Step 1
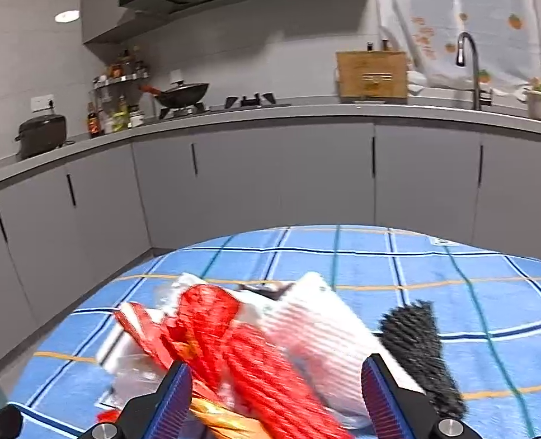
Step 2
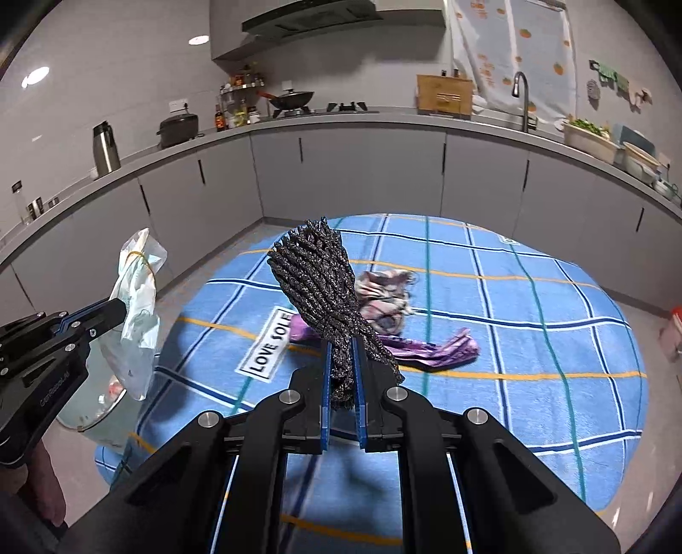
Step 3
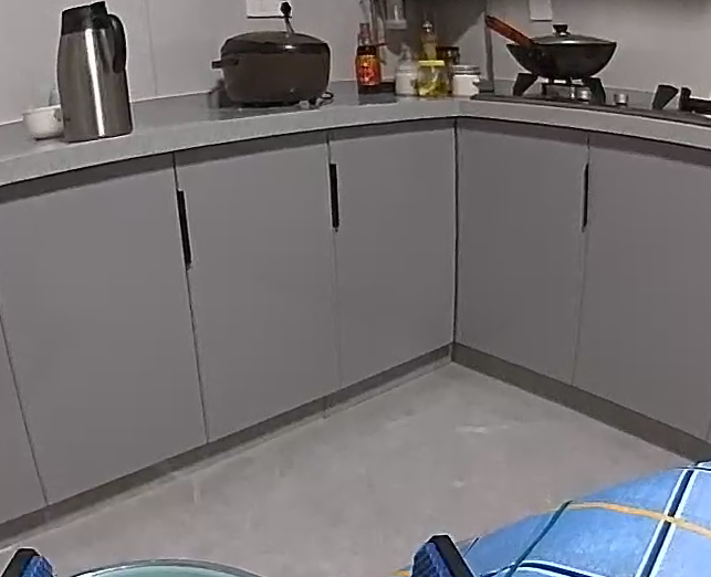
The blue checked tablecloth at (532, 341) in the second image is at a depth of 0.233 meters.
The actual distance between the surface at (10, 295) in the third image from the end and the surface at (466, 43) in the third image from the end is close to 2.376 meters.
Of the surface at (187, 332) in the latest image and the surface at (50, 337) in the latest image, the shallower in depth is the surface at (50, 337) in the latest image.
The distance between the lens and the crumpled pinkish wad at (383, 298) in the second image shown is 0.248 meters.
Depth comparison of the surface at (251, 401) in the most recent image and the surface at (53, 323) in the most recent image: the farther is the surface at (251, 401) in the most recent image.
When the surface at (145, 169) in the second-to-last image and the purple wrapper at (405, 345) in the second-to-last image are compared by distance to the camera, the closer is the purple wrapper at (405, 345) in the second-to-last image.
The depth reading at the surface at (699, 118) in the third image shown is 1.424 meters.
